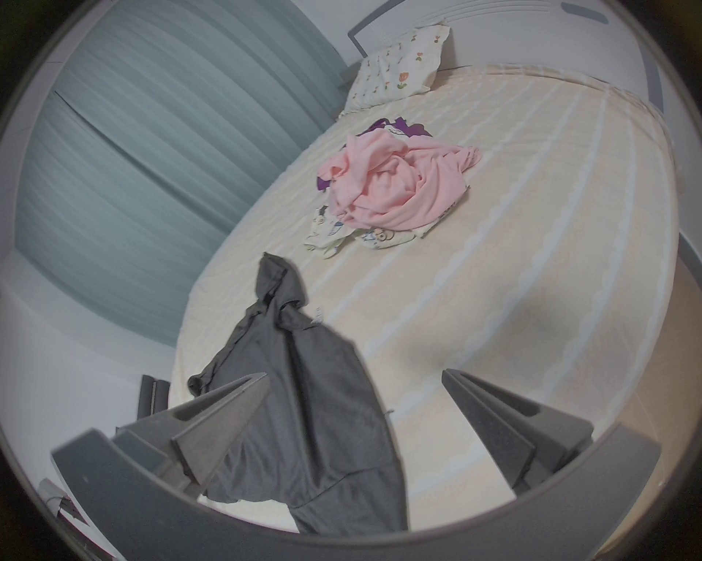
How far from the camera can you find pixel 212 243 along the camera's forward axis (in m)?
1.365

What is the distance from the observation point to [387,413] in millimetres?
172

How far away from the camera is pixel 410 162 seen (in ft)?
0.762

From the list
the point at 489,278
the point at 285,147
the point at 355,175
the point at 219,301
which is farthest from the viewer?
the point at 285,147

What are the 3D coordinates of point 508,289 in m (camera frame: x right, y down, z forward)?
(0.161, 0.009, 0.158)

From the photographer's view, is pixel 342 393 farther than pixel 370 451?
Yes

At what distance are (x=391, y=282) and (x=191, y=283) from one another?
198.8cm

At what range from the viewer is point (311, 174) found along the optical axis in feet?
2.143

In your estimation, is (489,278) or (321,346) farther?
(321,346)

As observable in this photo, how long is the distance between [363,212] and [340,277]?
4.30 inches

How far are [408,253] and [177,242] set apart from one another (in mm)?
1812

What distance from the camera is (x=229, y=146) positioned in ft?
3.341

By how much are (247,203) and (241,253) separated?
881mm

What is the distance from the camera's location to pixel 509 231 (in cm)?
17.9

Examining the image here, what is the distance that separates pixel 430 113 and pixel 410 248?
486mm

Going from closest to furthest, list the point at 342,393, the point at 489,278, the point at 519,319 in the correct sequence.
the point at 519,319, the point at 489,278, the point at 342,393

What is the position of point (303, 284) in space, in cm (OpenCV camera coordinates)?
(-8.9, 0.8, 35.4)

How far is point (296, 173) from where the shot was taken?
80.7 cm

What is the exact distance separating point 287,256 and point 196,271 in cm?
159.2

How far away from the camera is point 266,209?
2.621ft

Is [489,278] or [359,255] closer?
[489,278]

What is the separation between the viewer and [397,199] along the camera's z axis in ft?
0.739

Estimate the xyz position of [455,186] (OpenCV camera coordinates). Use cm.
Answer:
(14.1, -12.6, 21.8)
